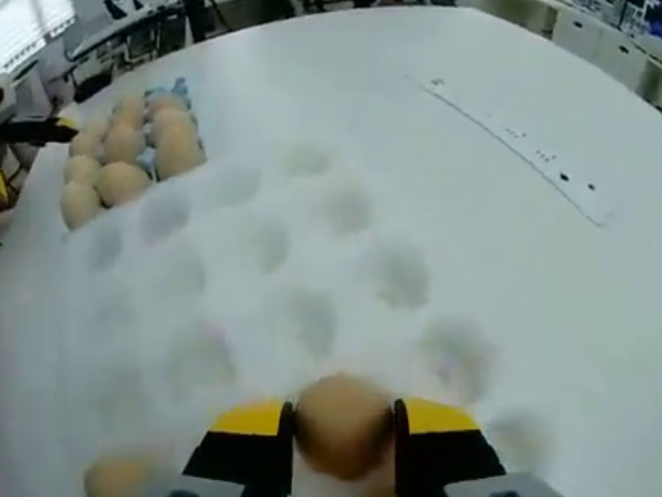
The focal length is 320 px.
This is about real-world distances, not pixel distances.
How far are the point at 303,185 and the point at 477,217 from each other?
13.0cm

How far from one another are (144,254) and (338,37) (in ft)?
1.685

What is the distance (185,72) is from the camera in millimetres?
457

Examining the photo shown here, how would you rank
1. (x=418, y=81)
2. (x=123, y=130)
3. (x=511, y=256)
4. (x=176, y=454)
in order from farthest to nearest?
(x=418, y=81), (x=123, y=130), (x=511, y=256), (x=176, y=454)

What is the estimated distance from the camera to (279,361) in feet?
0.462

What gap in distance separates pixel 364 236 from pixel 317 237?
0.031 meters

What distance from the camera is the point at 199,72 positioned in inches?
17.54

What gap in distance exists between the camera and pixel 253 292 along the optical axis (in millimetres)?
168

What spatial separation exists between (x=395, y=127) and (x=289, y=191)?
0.471ft

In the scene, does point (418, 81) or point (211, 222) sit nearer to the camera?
point (211, 222)

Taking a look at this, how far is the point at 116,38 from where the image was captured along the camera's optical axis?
1.629ft

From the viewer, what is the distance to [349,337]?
16.1 centimetres

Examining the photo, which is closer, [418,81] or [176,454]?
[176,454]

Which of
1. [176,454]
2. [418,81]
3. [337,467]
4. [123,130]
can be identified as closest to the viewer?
[337,467]

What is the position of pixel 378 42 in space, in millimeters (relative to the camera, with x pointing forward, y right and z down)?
(474, 79, -359)

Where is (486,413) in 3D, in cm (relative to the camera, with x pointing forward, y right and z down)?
(13.8, 8.1, 8.6)

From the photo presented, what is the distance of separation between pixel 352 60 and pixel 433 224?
0.328 meters

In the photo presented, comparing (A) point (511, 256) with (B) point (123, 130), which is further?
(B) point (123, 130)

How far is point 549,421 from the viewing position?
0.129 meters

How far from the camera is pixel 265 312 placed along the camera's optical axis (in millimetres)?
160

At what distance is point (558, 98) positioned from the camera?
35.7 cm

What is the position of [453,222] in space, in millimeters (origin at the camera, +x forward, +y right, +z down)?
(220, 88, -19)

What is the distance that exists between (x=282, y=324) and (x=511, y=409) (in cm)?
13.1
